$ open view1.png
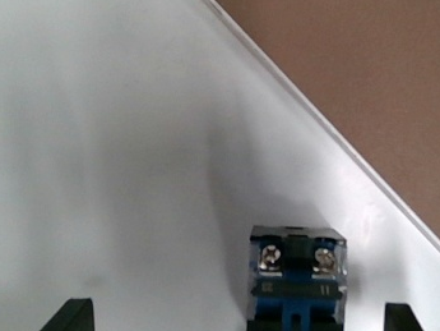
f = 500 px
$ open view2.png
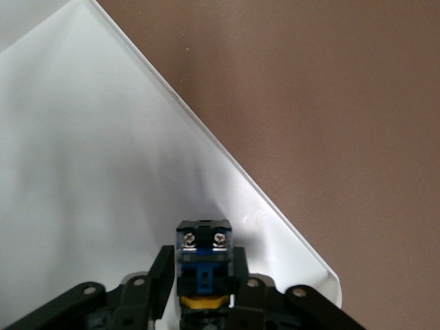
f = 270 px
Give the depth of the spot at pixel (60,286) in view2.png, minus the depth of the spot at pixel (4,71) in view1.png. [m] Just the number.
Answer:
-0.03
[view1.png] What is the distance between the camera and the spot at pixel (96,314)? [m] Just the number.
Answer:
0.19
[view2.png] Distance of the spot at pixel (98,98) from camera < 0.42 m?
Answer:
yes
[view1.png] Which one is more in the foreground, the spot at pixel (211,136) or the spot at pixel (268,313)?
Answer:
spot at pixel (268,313)
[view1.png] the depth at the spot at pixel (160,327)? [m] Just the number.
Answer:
0.19
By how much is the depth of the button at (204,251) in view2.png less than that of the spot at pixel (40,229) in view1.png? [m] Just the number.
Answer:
0.06
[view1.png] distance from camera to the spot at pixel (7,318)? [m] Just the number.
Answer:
0.19
